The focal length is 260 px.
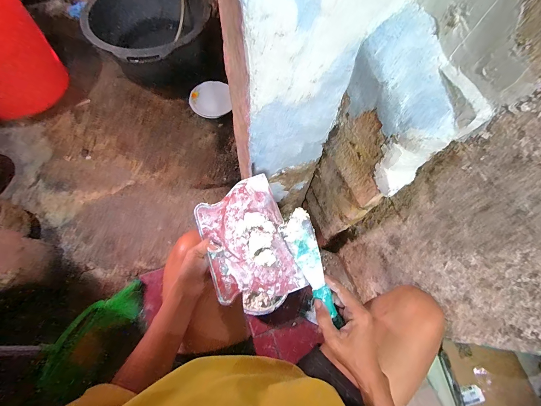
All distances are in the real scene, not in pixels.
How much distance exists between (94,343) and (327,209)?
72.8cm

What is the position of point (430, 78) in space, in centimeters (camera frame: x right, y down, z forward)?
(20.6, -15.9, 33.0)

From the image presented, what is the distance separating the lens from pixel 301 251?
1.236 feet

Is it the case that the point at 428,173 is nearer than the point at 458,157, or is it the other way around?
the point at 458,157

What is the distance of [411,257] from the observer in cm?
51.3

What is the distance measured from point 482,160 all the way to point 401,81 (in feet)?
0.470

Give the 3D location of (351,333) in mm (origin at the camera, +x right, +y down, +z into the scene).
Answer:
(107, 172, 340)

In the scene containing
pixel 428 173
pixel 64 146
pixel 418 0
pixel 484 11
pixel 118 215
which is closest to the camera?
pixel 484 11

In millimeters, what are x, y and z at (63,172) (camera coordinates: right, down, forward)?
(-811, -120, 1007)

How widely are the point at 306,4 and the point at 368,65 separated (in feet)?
0.431

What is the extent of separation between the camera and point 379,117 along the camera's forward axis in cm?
39.5

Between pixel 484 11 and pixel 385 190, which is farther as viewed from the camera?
pixel 385 190

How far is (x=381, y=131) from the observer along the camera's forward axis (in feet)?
1.322

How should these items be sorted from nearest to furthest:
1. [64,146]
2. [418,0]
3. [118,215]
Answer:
[418,0] < [118,215] < [64,146]

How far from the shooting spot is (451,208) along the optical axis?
1.268ft

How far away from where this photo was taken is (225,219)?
1.484ft

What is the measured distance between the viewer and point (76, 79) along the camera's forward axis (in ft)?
3.576

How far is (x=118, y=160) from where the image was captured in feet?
3.412

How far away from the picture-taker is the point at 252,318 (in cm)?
81.7

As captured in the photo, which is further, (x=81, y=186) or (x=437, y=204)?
(x=81, y=186)

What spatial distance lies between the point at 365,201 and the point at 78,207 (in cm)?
98.3

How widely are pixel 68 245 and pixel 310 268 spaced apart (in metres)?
0.881

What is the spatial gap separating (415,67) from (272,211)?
293 millimetres
